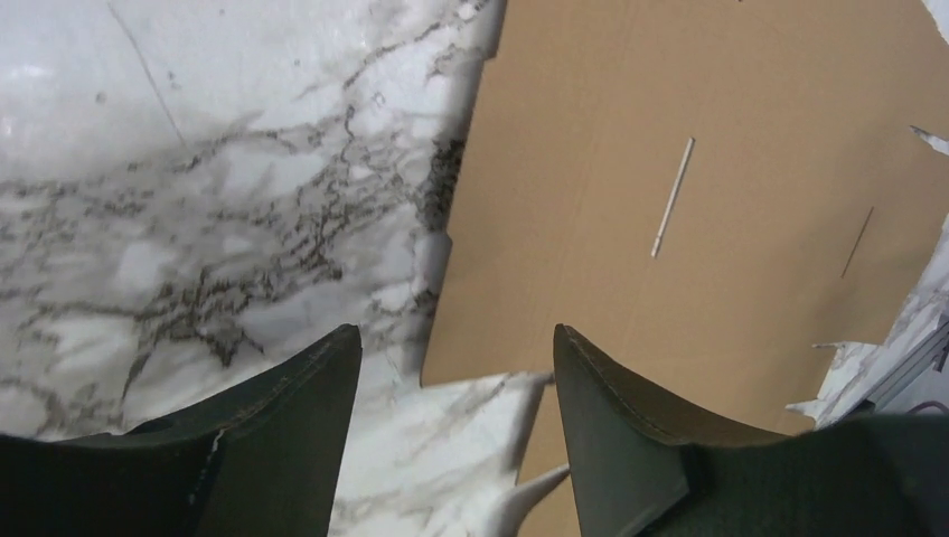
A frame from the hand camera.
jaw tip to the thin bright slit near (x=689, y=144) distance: 6 in
